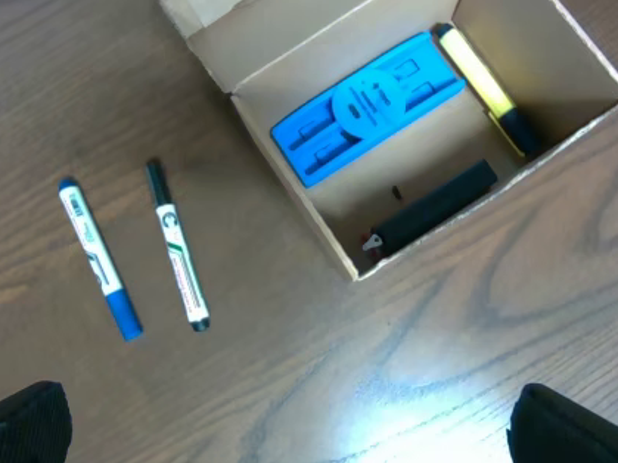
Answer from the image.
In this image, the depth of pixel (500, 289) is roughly 0.36 m.
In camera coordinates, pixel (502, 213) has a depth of 0.37 m.
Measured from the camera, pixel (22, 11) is 0.41 m away.
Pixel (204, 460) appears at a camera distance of 0.36 m.
